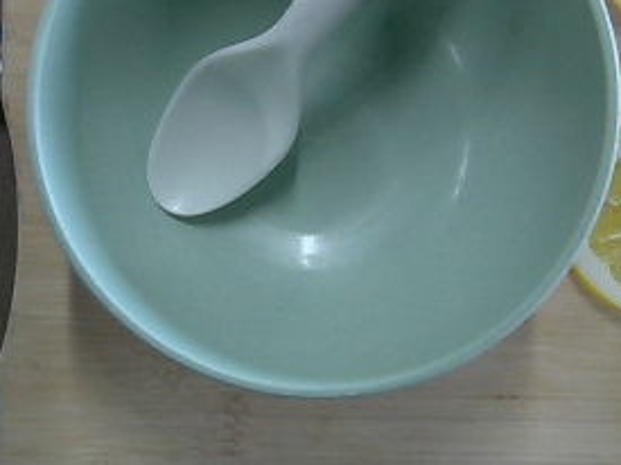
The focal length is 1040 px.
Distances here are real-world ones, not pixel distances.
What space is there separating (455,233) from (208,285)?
0.216 ft

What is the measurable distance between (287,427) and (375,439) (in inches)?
1.06

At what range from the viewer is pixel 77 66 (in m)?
0.255

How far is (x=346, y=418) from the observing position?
315mm

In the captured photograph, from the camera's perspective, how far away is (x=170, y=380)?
310 millimetres

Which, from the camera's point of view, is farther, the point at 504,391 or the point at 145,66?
the point at 504,391

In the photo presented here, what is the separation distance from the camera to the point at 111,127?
0.271 metres

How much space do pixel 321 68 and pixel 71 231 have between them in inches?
3.62

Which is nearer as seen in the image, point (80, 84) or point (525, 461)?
point (80, 84)

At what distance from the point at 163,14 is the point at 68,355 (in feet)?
0.347

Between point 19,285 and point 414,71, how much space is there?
0.430 ft

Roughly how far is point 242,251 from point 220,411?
0.054 m

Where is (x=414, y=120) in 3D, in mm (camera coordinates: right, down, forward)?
(28, -30, 291)

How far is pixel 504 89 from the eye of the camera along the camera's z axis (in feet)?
0.905

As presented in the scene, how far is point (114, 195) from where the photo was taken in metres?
0.271

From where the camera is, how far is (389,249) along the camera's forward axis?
0.287m

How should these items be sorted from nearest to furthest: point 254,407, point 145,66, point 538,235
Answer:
1. point 538,235
2. point 145,66
3. point 254,407

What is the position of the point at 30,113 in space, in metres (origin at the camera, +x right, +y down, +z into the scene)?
(-0.066, -0.028, 0.241)

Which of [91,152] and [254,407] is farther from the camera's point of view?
[254,407]

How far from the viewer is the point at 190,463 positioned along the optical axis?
0.310m

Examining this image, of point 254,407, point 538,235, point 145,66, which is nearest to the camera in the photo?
point 538,235

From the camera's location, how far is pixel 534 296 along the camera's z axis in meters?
0.242

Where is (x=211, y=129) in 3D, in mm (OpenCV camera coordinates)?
(-27, -28, 281)
